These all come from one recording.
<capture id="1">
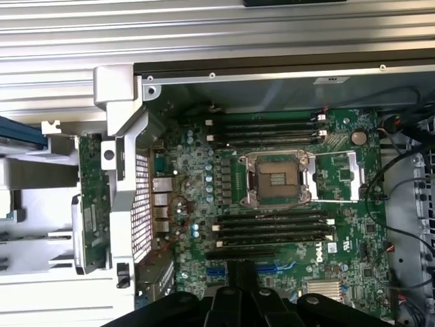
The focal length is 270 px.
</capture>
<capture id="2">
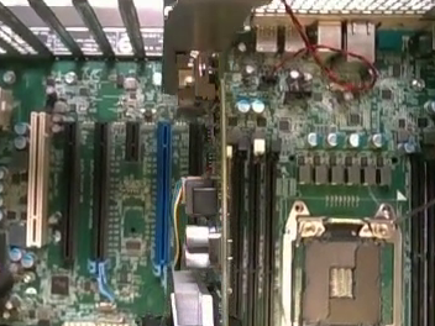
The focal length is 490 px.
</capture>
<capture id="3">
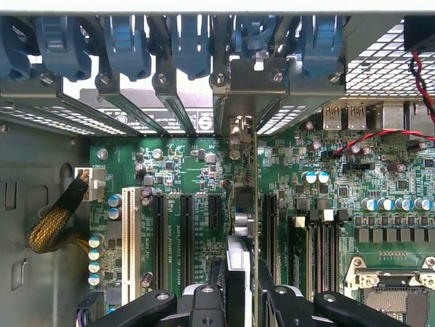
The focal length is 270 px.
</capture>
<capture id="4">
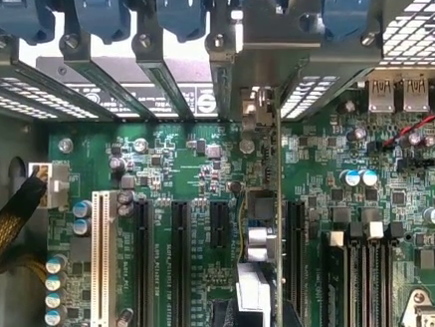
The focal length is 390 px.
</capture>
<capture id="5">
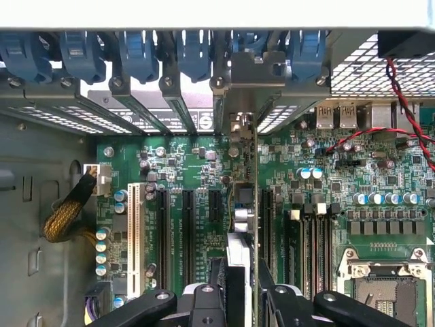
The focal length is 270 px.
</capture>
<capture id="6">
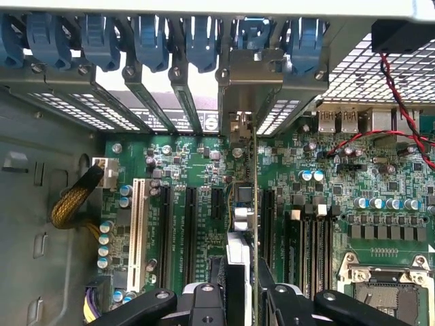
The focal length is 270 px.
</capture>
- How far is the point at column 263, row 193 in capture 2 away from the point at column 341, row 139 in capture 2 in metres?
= 0.062
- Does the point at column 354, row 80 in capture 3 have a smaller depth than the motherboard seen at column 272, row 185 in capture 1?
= Yes
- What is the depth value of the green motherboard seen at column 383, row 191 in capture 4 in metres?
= 0.213
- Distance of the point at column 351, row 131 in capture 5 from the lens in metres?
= 0.215
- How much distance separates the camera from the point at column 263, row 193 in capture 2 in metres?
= 0.322
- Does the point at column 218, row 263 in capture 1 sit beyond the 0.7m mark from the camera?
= No
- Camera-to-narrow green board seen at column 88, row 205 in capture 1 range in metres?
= 0.306
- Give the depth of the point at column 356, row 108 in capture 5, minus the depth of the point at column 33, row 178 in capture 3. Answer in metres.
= 0.049
